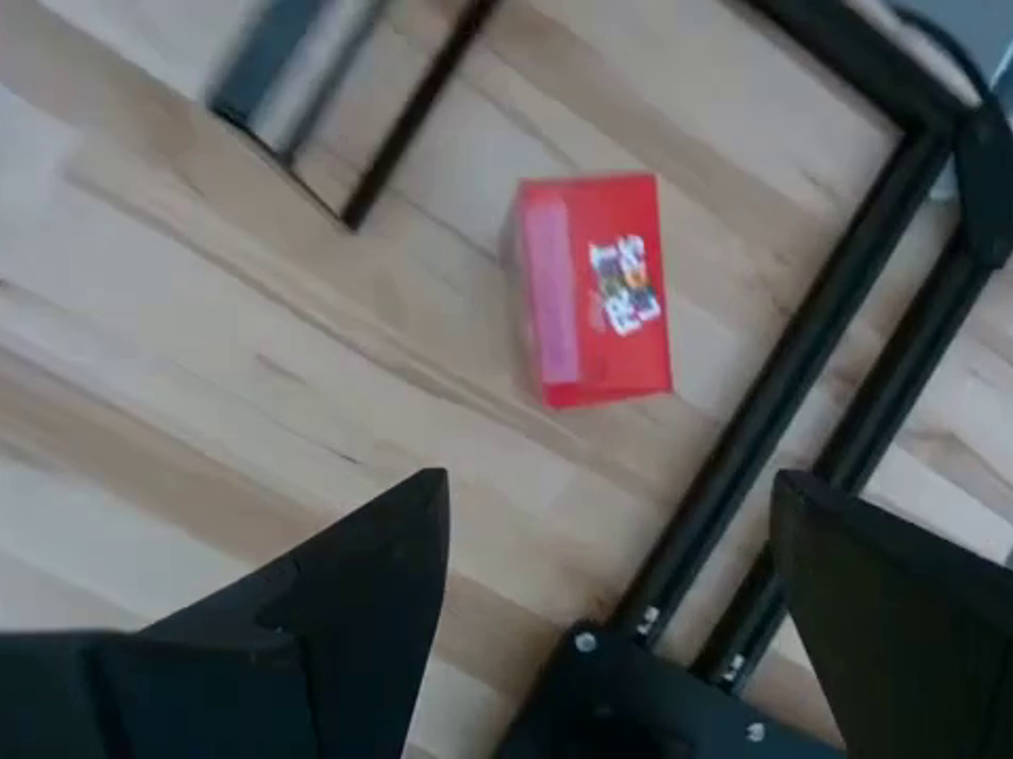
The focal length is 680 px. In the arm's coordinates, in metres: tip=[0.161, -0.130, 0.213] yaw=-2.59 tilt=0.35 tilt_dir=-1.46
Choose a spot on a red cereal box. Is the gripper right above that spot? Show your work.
Red cereal box: at (594, 285)
Where the gripper would land: (500, 401)
Gap right in the picture ≈ 0.019 m
Gap up in the picture ≈ 0.045 m
Picture right, in the arm's axes = (cos(yaw), sin(yaw)) = (cos(-2.59), sin(-2.59)) = (-0.852, -0.524)
Picture up, in the arm's axes = (-sin(yaw), cos(yaw)) = (0.524, -0.852)
Move = gap right × picture right + gap up × picture up = 0.019 × (-0.852, -0.524) + 0.045 × (0.524, -0.852) = (0.007, -0.048) m
Goal = tip + move = (0.161, -0.130) + (0.007, -0.048) = (0.168, -0.178) m
Length of the move = √(0.007² + (-0.048)²) = 0.049 m
Lined up (within 0.02 m)? 0.049 ≥ 0.02, so no
